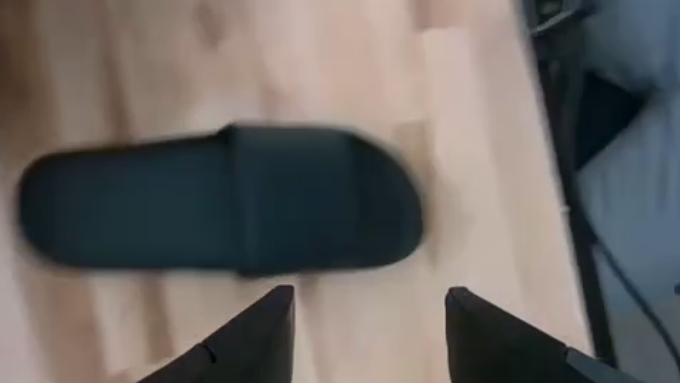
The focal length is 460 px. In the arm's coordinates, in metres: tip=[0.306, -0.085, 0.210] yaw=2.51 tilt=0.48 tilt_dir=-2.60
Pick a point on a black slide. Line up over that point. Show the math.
Black slide: pixel (222, 219)
Spot straight below the gripper: (286, 285)
Error right in the picture ≈ -0.045 m
Error up in the picture ≈ 0.044 m
Picture right, in the arm's axes = (cos(yaw), sin(yaw)) = (cos(2.51), sin(2.51)) = (-0.807, 0.590)
Picture up, in the arm's axes = (-sin(yaw), cos(yaw)) = (-0.590, -0.807)
Move = error right * picture right + error up * picture up = -0.045 * (-0.807, 0.590) + 0.044 * (-0.590, -0.807) = (0.010, -0.062) m
New position = tip + move = (0.306, -0.085) + (0.010, -0.062) = (0.316, -0.147) m
Length of the move = sqrt(0.010^2 + (-0.062)^2) = 0.063 m
Lined up before the move (within 0.02 m)? 0.063 >= 0.02, so no
